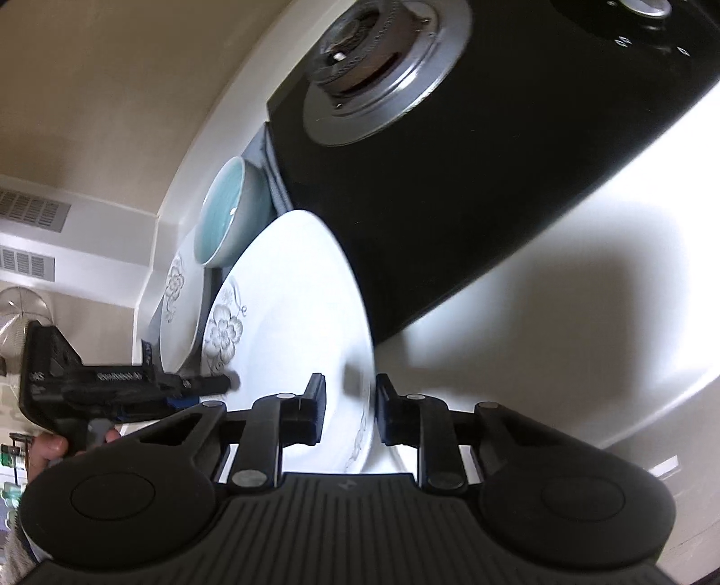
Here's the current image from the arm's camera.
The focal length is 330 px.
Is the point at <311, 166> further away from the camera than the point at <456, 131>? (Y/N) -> Y
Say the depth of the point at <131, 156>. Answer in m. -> The camera is 0.506m from the point at <131, 156>.
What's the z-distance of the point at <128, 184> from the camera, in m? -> Estimated at 0.554m.
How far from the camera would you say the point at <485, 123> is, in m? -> Its depth is about 0.166m.
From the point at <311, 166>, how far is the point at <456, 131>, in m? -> Around 0.151m.
